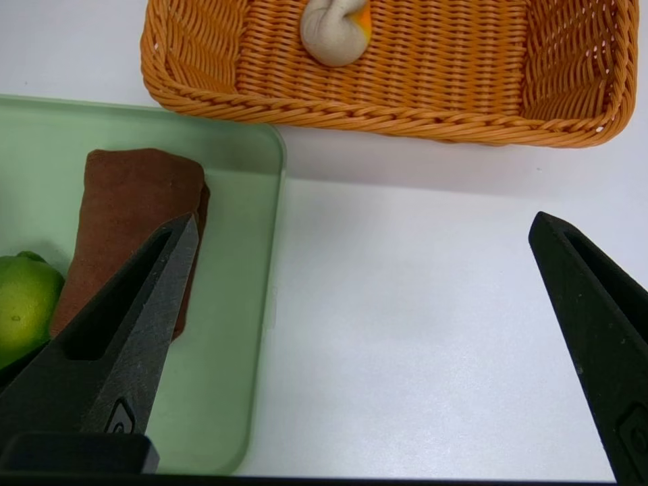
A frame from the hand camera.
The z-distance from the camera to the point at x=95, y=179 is 11.6 inches.
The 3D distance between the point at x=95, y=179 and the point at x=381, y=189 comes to 8.0 inches.
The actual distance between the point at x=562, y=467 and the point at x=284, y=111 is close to 11.9 inches.
